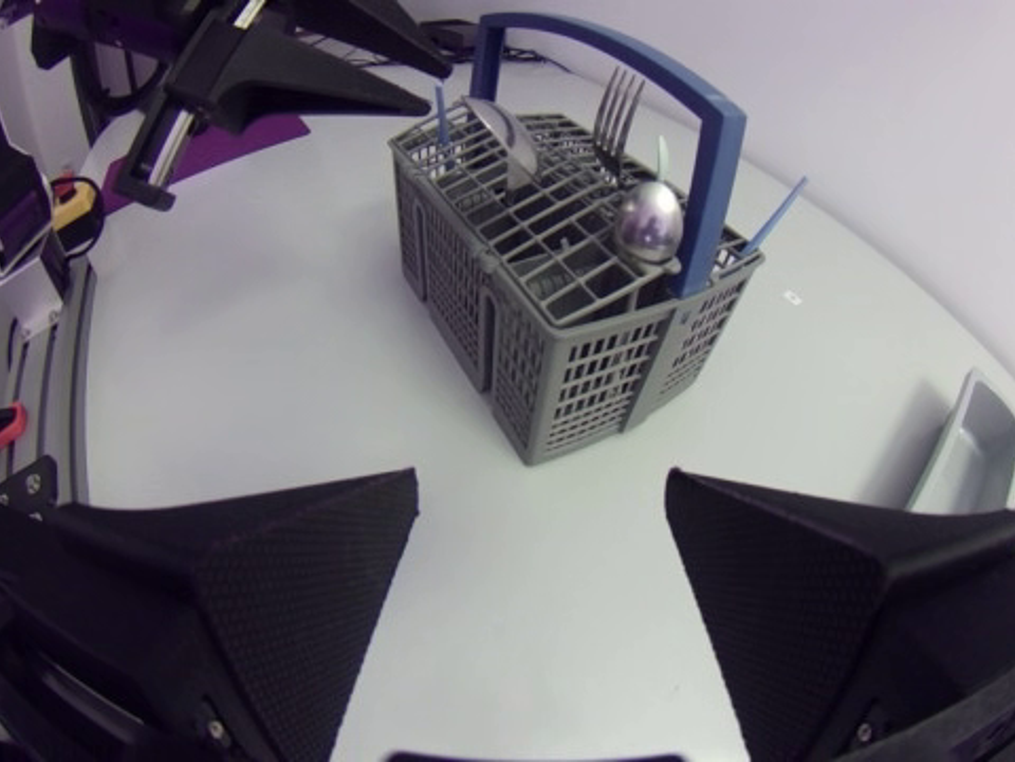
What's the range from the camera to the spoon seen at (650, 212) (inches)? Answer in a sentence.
The camera is separated from the spoon seen at (650, 212) by 7.3 inches.
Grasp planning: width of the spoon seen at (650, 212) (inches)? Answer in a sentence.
The breadth of the spoon seen at (650, 212) is about 1.1 inches.
